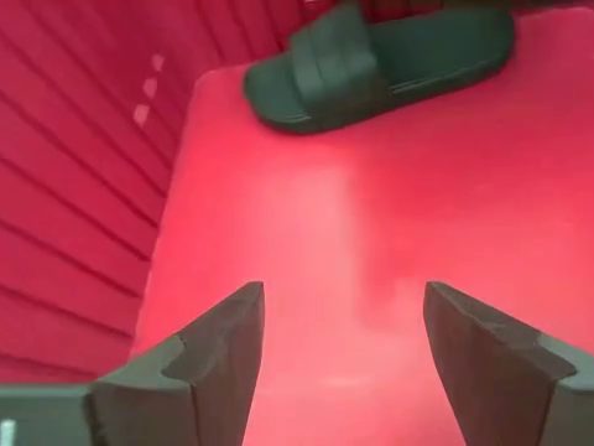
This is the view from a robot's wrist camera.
Operator: How far from the camera would you say the dark slide @ (376, 62) is in inches? Tell me briefly.
Robot: About 11.3 inches.
Operator: Which of point (535, 151) and the ribbed inner wall @ (31, 186) is at the front, depth-wise? Tell me briefly.
Robot: Looks like the ribbed inner wall @ (31, 186).
Operator: From where this photo was taken, how far away is point (506, 358) in inches? Answer in a sentence.
Robot: It's 2.7 inches away.
Operator: How far off is point (291, 69) from whoever took this picture in inches? Answer in a sentence.
Robot: The depth is 13.3 inches.
Operator: Farther one, point (197, 170) or point (318, 60)? Answer in a sentence.
Robot: Point (197, 170) lies farther out.
Operator: Point (564, 42) is how far from the camera in inches? Tell me briefly.
Robot: Approximately 12.7 inches.
